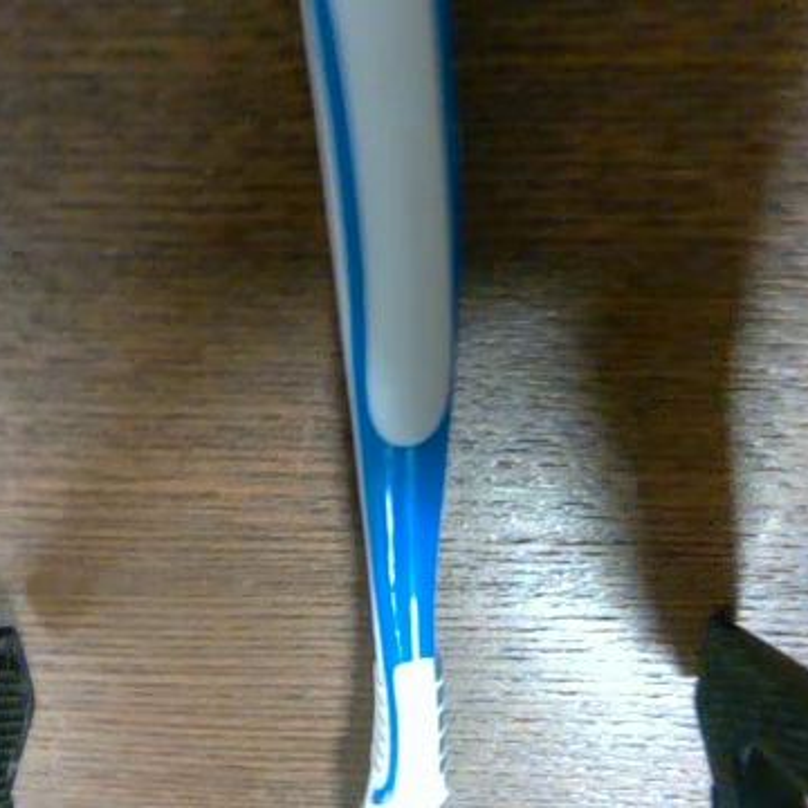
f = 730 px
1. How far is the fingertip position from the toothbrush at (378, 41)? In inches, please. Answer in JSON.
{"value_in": 3.0}
